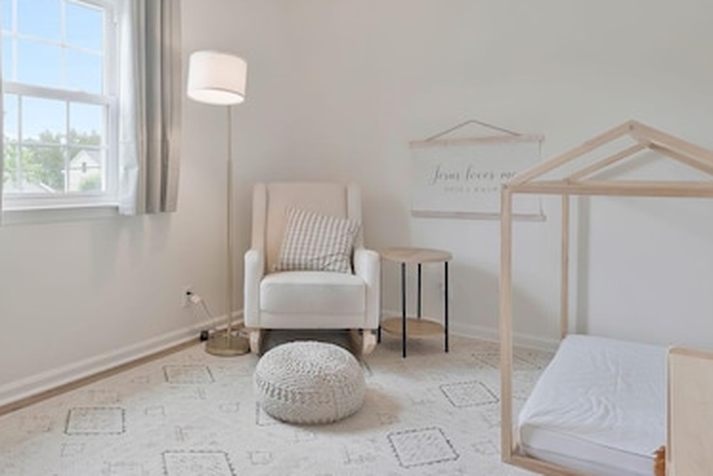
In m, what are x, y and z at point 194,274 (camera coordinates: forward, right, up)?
(3.26, -1.04, -0.23)

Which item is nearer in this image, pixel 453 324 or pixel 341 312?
pixel 341 312

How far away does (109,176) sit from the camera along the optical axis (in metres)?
2.72

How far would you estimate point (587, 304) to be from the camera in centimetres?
327

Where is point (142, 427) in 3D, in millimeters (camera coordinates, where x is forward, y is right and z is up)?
(2153, -894, -776)

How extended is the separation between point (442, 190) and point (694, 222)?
130 cm

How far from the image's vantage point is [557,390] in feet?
7.42

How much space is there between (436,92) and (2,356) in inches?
115

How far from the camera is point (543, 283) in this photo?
11.0ft

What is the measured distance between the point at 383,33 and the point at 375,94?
430 mm

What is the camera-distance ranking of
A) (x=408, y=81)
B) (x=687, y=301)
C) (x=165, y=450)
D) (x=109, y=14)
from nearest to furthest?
(x=165, y=450)
(x=109, y=14)
(x=687, y=301)
(x=408, y=81)

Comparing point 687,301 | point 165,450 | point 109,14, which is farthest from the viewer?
point 687,301

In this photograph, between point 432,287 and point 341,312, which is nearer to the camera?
point 341,312

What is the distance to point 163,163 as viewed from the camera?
285cm

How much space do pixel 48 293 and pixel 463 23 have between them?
291cm

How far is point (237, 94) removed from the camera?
2.86 meters

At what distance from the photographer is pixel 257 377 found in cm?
234

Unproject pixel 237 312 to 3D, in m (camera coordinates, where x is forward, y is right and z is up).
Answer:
(3.67, -0.85, -0.51)

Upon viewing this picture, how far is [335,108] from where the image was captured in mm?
3901

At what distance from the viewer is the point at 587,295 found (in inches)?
128

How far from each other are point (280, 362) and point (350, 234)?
3.74 ft

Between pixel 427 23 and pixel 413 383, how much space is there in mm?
2275
